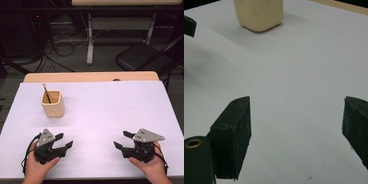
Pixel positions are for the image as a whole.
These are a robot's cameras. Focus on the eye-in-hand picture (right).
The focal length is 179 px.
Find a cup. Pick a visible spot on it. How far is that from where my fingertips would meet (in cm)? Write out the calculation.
Where the fingertips would meet: at (296, 108), depth: about 11.2 cm
Cup: at (259, 14), depth: about 33.7 cm
Forward = object depth - fingertip depth = 33.7 - 11.2 = 22.5 cm
Right of the fingertips: about -5.3 cm
Down from the fingertips: about -16.6 cm
Total distance = sqrt(forward^2 + right^2 + down^2) = sqrt(22.5^2 + (-5.3)^2 + (-16.6)^2) = 28.5 cm
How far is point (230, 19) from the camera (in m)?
0.431
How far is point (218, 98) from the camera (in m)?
0.238
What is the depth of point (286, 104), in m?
0.223
